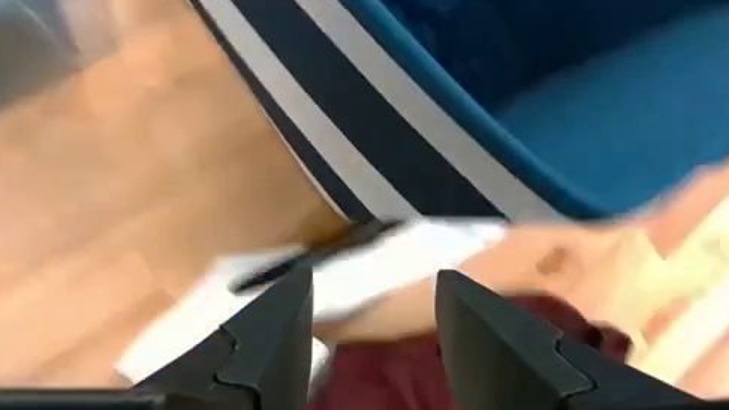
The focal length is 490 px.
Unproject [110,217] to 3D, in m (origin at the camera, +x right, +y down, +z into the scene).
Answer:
(-0.174, 0.009, 0.319)

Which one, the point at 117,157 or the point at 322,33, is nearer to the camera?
the point at 322,33

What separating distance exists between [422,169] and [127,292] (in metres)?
0.239

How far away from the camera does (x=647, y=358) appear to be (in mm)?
452

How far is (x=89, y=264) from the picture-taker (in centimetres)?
31.0

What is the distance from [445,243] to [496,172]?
26.0 cm

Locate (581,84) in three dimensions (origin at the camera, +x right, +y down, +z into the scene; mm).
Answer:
(132, -73, 305)

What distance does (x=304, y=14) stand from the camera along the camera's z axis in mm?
150

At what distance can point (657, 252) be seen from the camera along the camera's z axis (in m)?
0.474

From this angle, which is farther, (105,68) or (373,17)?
(105,68)

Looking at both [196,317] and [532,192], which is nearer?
[532,192]

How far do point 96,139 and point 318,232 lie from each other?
17.0 centimetres

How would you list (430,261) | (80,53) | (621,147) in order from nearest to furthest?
(621,147) → (80,53) → (430,261)

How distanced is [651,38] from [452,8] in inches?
5.09

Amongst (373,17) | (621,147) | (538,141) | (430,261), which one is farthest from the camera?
(430,261)

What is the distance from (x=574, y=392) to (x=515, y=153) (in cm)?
7.4

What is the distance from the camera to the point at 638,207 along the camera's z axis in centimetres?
13.2

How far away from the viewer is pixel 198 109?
1.149 ft

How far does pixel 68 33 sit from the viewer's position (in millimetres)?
275

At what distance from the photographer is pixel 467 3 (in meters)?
0.367

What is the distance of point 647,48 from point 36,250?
1.319 ft

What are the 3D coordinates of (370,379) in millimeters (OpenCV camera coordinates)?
(3, 109, 301)

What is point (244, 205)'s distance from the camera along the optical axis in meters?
0.350
